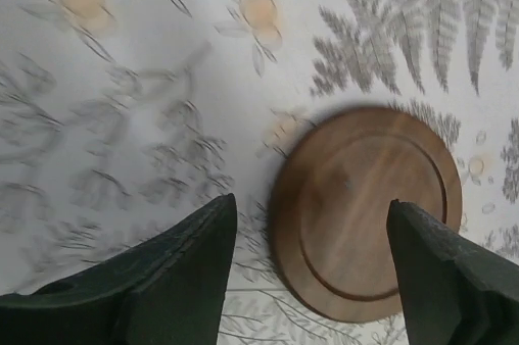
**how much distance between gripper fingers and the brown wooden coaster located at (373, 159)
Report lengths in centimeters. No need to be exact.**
Roughly 4 centimeters.

